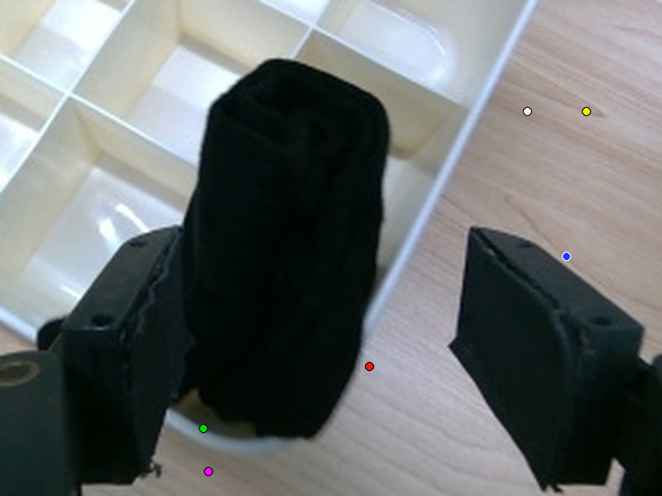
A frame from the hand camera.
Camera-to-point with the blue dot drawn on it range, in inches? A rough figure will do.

9 inches

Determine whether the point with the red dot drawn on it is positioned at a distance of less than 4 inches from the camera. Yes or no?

no

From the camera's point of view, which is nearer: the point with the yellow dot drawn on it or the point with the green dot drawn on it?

the point with the green dot drawn on it

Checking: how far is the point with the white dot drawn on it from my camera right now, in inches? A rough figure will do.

10 inches

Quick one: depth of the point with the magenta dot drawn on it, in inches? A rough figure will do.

8 inches

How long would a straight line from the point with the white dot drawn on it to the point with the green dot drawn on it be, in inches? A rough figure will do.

8 inches

